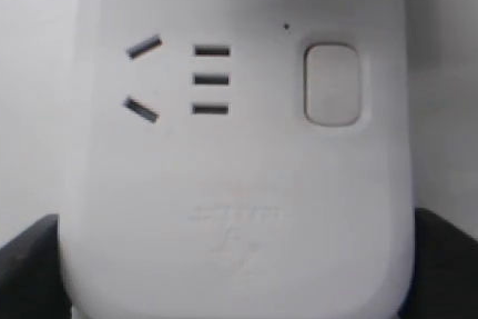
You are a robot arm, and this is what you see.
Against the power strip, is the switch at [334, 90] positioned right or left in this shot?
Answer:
right
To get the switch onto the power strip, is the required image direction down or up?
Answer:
down
